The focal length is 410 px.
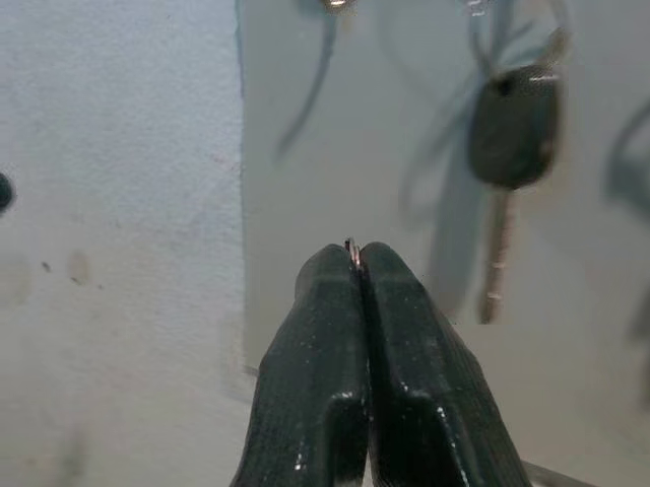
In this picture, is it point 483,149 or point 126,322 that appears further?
point 126,322

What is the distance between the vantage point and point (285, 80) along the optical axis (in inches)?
6.79

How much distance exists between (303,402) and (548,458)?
0.462ft

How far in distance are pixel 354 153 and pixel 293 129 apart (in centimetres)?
3.1

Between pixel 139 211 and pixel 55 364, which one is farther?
pixel 55 364

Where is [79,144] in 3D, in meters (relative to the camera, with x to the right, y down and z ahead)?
(-0.153, -0.058, 0.257)

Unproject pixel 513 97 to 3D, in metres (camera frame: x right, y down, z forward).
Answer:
(0.057, -0.042, 0.125)

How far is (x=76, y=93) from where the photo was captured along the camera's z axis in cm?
24.8

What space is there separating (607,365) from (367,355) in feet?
0.37

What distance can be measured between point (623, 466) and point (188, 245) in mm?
210

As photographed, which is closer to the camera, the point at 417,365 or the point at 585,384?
the point at 417,365

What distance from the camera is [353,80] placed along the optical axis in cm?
15.6

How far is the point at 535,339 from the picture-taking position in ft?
0.47

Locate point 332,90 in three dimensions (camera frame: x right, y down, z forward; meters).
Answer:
(0.003, -0.058, 0.162)

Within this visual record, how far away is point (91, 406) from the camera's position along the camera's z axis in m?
0.32

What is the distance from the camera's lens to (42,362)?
34.8cm

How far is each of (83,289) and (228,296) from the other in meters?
0.14

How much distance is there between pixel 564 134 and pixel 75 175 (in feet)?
0.90

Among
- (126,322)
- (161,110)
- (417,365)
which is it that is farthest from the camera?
(126,322)

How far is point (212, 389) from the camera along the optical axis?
0.24 m

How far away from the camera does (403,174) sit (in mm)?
154

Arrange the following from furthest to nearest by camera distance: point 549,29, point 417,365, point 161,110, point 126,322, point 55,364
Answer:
point 55,364
point 126,322
point 161,110
point 549,29
point 417,365

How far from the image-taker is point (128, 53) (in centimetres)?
21.9
